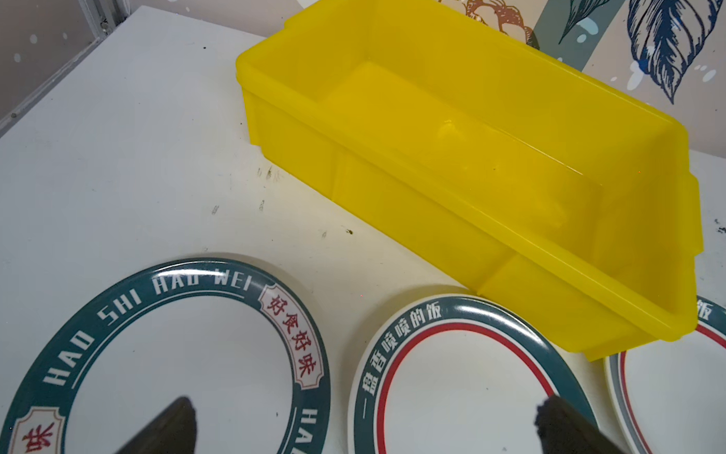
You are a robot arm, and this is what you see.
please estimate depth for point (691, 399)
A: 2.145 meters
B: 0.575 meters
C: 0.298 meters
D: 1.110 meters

C

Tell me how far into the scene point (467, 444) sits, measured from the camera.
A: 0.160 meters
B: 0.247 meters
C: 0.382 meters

B

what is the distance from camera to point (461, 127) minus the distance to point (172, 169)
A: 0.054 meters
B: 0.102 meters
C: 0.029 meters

B

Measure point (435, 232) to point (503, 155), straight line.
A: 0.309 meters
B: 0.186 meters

B

